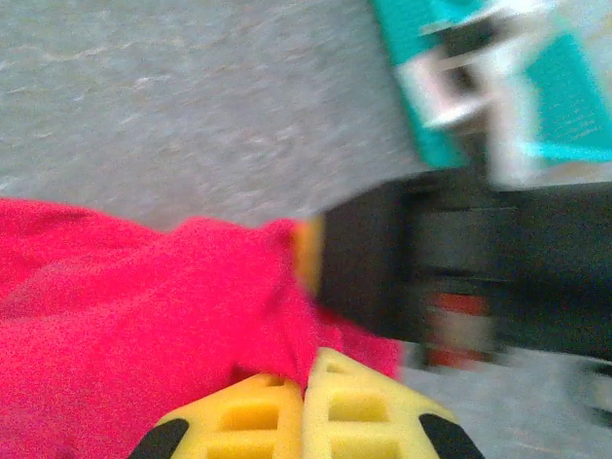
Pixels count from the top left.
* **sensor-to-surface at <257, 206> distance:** 33.6 cm
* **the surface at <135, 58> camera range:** 33.5 cm
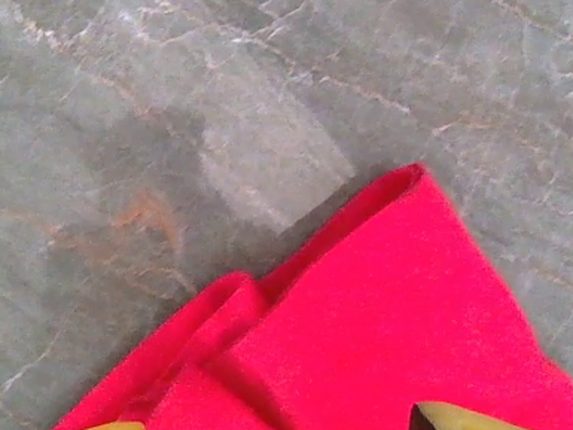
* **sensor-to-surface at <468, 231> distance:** 17.8 cm
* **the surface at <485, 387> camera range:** 17.7 cm
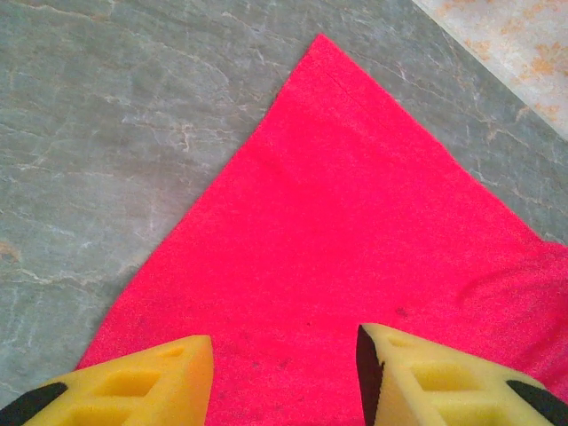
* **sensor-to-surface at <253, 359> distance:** 25.5 cm
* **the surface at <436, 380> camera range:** 6.9 cm
